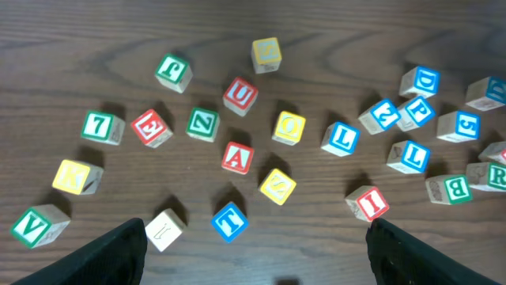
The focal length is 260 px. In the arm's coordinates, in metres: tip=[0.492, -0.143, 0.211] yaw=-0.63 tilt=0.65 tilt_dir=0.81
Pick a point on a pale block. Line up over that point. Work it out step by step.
Pale block: pixel (166, 226)
Where the gripper would land: (236, 206)
Gap right in the picture ≈ -0.073 m
Gap up in the picture ≈ -0.020 m
Picture right, in the arm's axes = (cos(yaw), sin(yaw)) = (cos(-0.63), sin(-0.63)) = (0.808, -0.589)
Picture up, in the arm's axes = (-sin(yaw), cos(yaw)) = (0.589, 0.808)
Move = gap right × picture right + gap up × picture up = -0.073 × (0.808, -0.589) + (-0.020) × (0.589, 0.808) = (-0.071, 0.027) m
Target = tip + move = (0.492, -0.143) + (-0.071, 0.027) = (0.421, -0.116) m
Distance to move = √((-0.071)² + 0.027²) = 0.076 m
Lined up already (within 0.02 m)? 0.076 ≥ 0.02, so no
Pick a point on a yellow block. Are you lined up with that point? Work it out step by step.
Yellow block: pixel (278, 185)
Where the gripper would land: (236, 206)
Gap right in the picture ≈ 0.045 m
Gap up in the picture ≈ 0.023 m
Picture right, in the arm's axes = (cos(yaw), sin(yaw)) = (cos(-0.63), sin(-0.63)) = (0.808, -0.589)
Picture up, in the arm's axes = (-sin(yaw), cos(yaw)) = (0.589, 0.808)
Move = gap right × picture right + gap up × picture up = 0.045 × (0.808, -0.589) + 0.023 × (0.589, 0.808) = (0.050, -0.008) m
Target = tip + move = (0.492, -0.143) + (0.050, -0.008) = (0.542, -0.151) m
Distance to move = √(0.050² + (-0.008)²) = 0.051 m
Lined up (within 0.02 m)? 0.051 ≥ 0.02, so no
